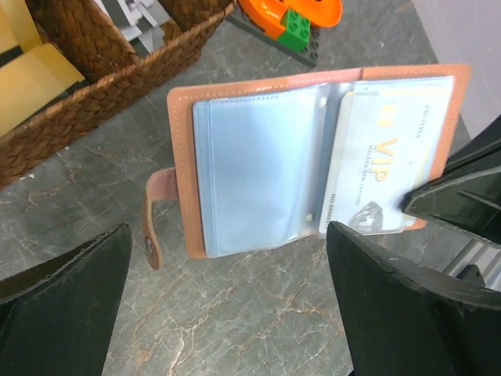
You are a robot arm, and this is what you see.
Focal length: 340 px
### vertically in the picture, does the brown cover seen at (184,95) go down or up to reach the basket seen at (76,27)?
Up

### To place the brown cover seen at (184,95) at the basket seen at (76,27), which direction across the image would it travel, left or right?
Left

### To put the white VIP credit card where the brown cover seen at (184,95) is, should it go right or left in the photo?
Left

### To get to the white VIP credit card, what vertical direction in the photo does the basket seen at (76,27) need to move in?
Down

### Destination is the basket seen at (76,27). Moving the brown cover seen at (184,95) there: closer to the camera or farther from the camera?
Farther

